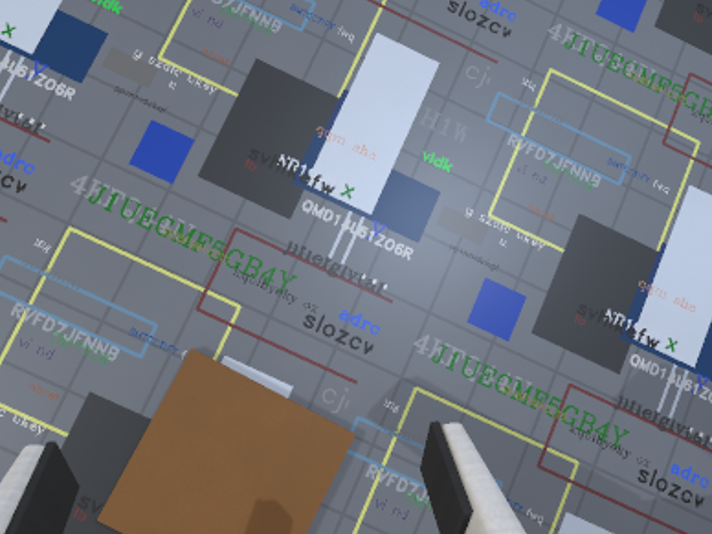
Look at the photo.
From the camera, how far is the tile at pixel <228, 478>?
(A) 9 cm (B) 3 cm (C) 16 cm (D) 5 cm
Answer:
C
Depth estimate for the point at <566, 243>, please.
(A) 21 cm (B) 11 cm (C) 6 cm (D) 39 cm
Answer:
A
Tell me the distance from the camera to the point at <670, 395>.
(A) 36 cm (B) 21 cm
Answer:
B
Which object has the greater depth, the point at <593, 182> or the point at <217, 333>?
(A) the point at <217, 333> (B) the point at <593, 182>
Answer:
B
Relative to the point at <487, 178>, how far back does the point at <679, 15> sit?
(A) 8 cm (B) 1 cm (C) 2 cm (D) 4 cm
Answer:
D
How far away does the point at <105, 272> sit from the point where this was shot?
(A) 17 cm (B) 5 cm (C) 10 cm (D) 31 cm
Answer:
A
Report the point-to-point distance between the point at <217, 333> and the tile at pixel <228, 478>.
(A) 6 cm (B) 2 cm (C) 3 cm (D) 4 cm
Answer:
A
